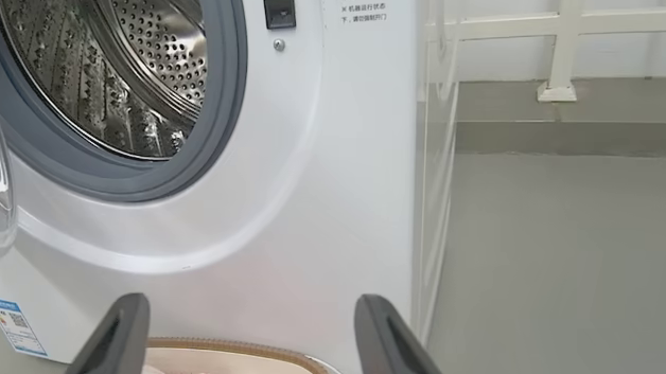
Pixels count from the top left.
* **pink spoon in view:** No
* **white railing visible:** Yes
